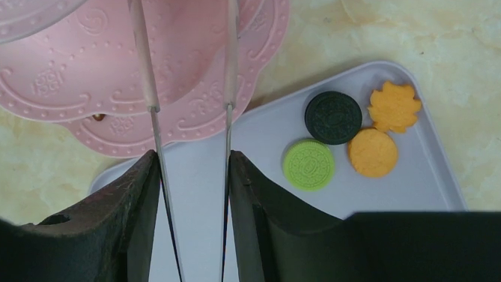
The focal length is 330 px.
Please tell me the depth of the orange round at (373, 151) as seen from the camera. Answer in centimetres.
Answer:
The orange round at (373, 151) sits about 27.7 centimetres away.
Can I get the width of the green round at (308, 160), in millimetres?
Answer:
Approximately 44 millimetres.
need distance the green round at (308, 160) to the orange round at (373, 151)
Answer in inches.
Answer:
Around 2.2 inches, point to point.
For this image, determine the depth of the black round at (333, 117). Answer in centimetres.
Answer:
The camera is 27.4 centimetres from the black round at (333, 117).
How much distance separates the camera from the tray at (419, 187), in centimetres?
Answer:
The depth is 28.3 centimetres.
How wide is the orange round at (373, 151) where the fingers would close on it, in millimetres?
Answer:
Around 43 millimetres, I'd say.
